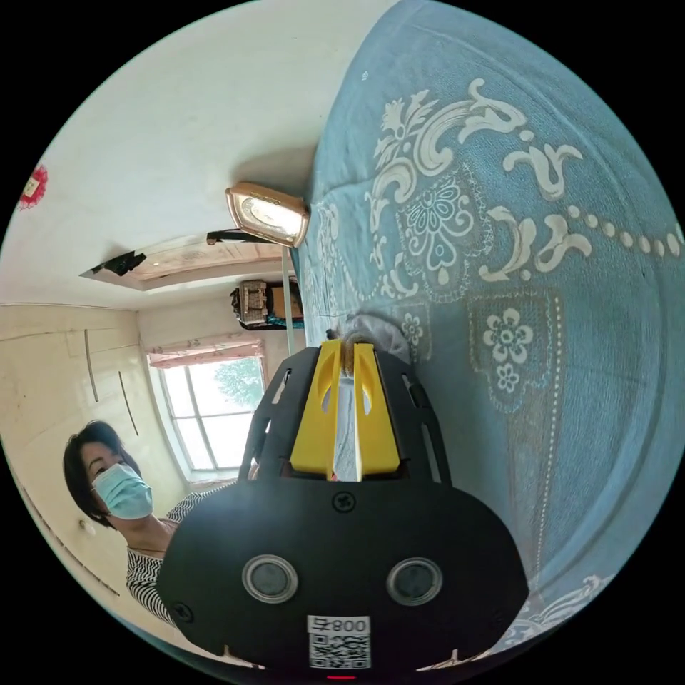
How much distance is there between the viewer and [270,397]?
3.17 inches

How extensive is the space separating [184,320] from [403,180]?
11.272 ft

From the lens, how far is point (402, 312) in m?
0.222

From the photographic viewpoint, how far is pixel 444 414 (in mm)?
167

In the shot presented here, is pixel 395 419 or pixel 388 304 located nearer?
pixel 395 419

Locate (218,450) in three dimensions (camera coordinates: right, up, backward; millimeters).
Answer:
(-2430, -1974, -3107)

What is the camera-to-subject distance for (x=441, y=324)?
0.163 metres

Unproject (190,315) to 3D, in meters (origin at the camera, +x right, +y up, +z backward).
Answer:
(-2.359, 0.492, -2.498)

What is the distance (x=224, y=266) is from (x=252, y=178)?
4.884ft

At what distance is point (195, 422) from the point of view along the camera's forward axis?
9.573ft

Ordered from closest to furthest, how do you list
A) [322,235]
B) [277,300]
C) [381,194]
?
[381,194]
[322,235]
[277,300]

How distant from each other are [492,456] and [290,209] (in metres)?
0.820

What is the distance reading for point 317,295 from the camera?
2.250 ft

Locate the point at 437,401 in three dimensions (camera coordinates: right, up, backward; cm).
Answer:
(8.9, -5.1, -17.5)

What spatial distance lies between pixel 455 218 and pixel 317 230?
0.537 meters

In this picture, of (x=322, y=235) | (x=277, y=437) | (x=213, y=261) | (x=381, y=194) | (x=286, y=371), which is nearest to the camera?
(x=277, y=437)

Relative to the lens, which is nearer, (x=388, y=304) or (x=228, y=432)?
(x=388, y=304)

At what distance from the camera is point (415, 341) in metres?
0.202

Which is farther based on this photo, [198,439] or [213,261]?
[198,439]

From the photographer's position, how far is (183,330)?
98.14 inches

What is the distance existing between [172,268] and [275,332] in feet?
5.623

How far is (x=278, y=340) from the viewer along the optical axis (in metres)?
2.940
